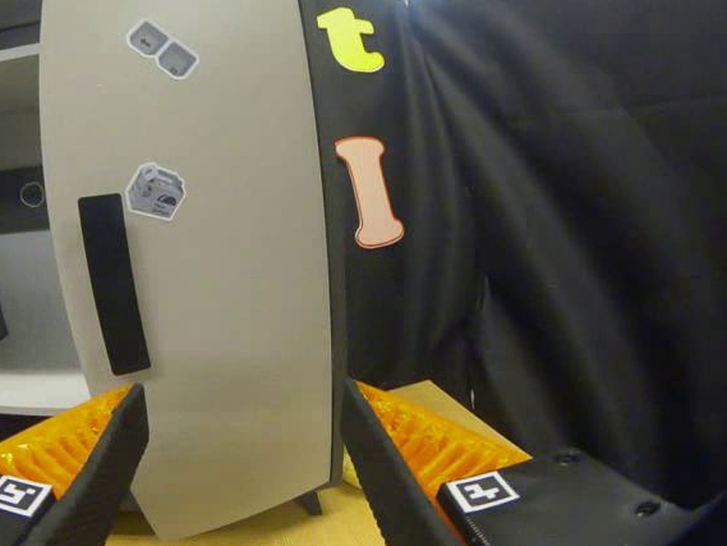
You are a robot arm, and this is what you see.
**Question:** For this image, determine the depth of point column 518, row 422.
**Answer:** The photo places point column 518, row 422 at a depth of 107.2 cm.

**Question:** How far is point column 322, row 310 from me, looking through this camera?
**Answer:** Seen from the camera, point column 322, row 310 lies at a depth of 43.5 cm.

**Question:** Could you estimate how far point column 179, row 312 is from the camera?
**Answer:** From the viewpoint of this photo, point column 179, row 312 is 32.2 cm away.

**Question:** Camera distance of point column 275, row 175?
**Answer:** Point column 275, row 175 is at a depth of 36.1 cm.

**Question:** depth from camera for point column 459, row 395
**Answer:** From the lens, point column 459, row 395 is about 125.6 cm away.

**Question:** What distance is point column 395, row 182 from the camera at?
**Answer:** Along the camera's viewing axis, point column 395, row 182 is 111.2 cm out.

**Question:** In this picture, how far from the camera is point column 8, row 343?
**Answer:** The z-distance from the camera to point column 8, row 343 is 48.9 cm.

**Question:** Distance between point column 518, row 422 and point column 275, row 175 please
**Answer:** Going straight from point column 518, row 422 to point column 275, row 175 covers 108.2 cm.

